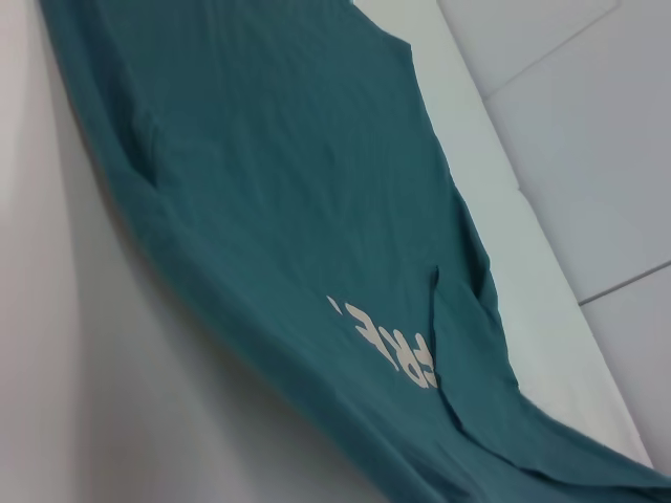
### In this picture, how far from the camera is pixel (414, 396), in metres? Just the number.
0.449

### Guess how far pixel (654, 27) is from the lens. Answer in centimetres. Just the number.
94.9

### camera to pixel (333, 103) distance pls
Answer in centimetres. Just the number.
58.0

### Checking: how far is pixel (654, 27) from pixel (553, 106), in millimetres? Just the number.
175

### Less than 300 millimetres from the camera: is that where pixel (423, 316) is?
No.

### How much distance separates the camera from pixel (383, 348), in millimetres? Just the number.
451

